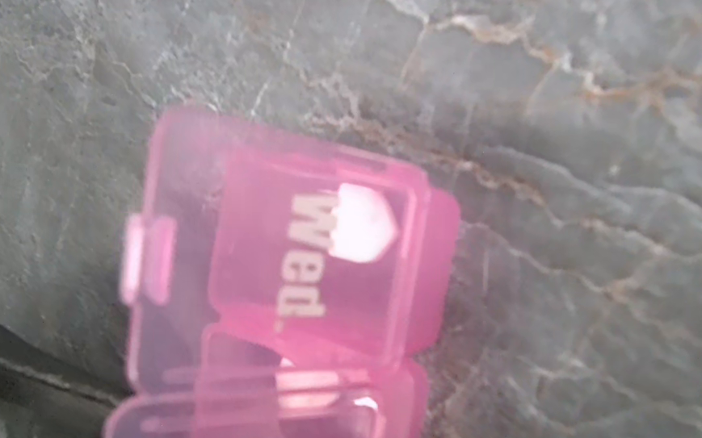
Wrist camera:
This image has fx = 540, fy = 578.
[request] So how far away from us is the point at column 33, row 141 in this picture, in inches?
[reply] 6.3
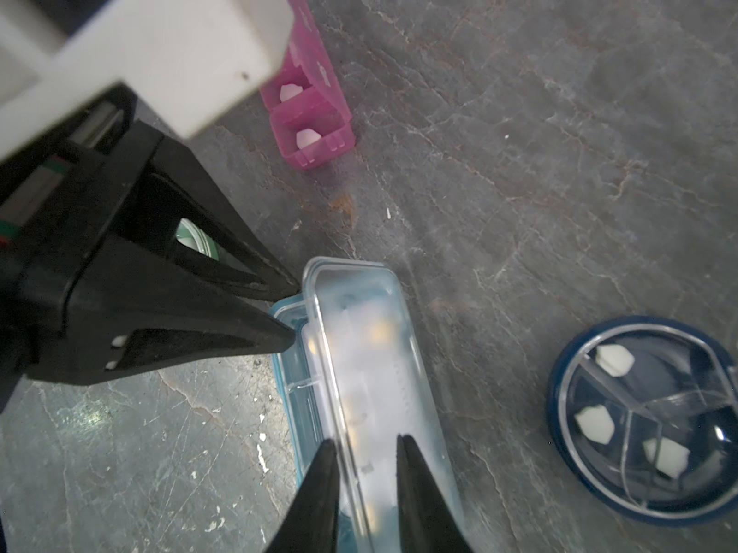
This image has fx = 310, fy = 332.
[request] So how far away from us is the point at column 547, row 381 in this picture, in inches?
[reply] 5.8
